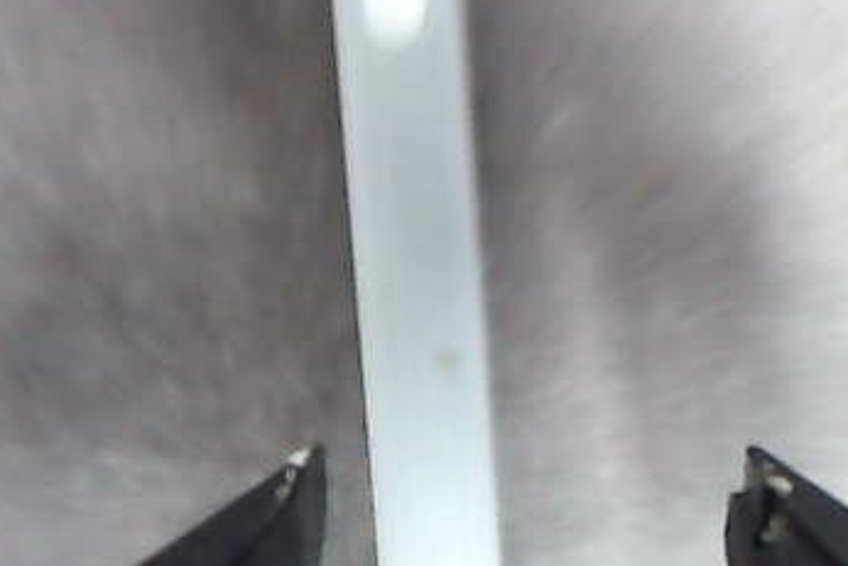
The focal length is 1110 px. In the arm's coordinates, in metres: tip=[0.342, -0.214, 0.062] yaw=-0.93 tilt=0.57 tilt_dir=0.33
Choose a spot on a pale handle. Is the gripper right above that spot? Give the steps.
Pale handle: at (420, 290)
Where the gripper would land: (483, 486)
Gap right in the image ≈ -0.011 m
Gap up in the image ≈ 0.029 m
Image right, in the arm's axes = (cos(yaw), sin(yaw)) = (cos(-0.93), sin(-0.93)) = (0.598, -0.802)
Image up, in the arm's axes = (-sin(yaw), cos(yaw)) = (0.802, 0.598)
Move = gap right × image right + gap up × image up = -0.011 × (0.598, -0.802) + 0.029 × (0.802, 0.598) = (0.017, 0.026) m
Goal = tip + move = (0.342, -0.214) + (0.017, 0.026) = (0.359, -0.188) m
Distance to move = √(0.017² + 0.026²) = 0.031 m
Lined up (within 0.02 m)? 0.031 ≥ 0.02, so no
